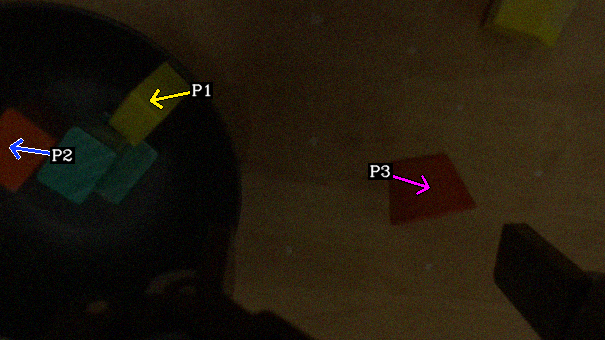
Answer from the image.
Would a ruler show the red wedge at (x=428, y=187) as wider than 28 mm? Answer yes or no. Yes.
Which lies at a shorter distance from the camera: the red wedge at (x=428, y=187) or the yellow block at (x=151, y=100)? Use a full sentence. Checking the red wedge at (x=428, y=187) against the yellow block at (x=151, y=100), the one with less depth is the yellow block.
